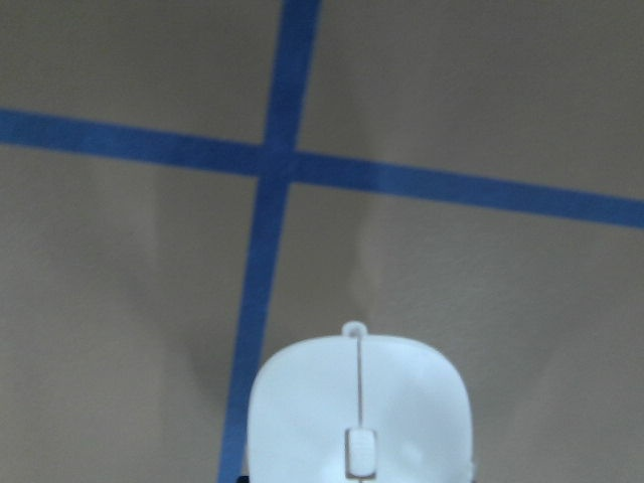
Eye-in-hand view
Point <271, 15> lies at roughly 12.6 centimeters from the camera.
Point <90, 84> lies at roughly 12.9 centimeters from the camera.
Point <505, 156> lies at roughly 14.9 centimeters from the camera.
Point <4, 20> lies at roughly 12.1 centimeters from the camera.
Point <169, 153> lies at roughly 13.9 centimeters from the camera.
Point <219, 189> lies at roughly 14.6 centimeters from the camera.
